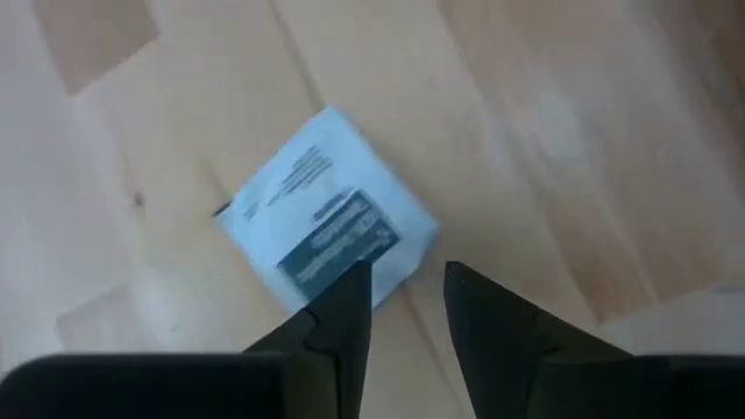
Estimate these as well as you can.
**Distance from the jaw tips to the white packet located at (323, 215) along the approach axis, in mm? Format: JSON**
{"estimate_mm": 14}

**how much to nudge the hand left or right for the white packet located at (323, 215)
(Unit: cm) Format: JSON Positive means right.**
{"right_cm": -2.7}

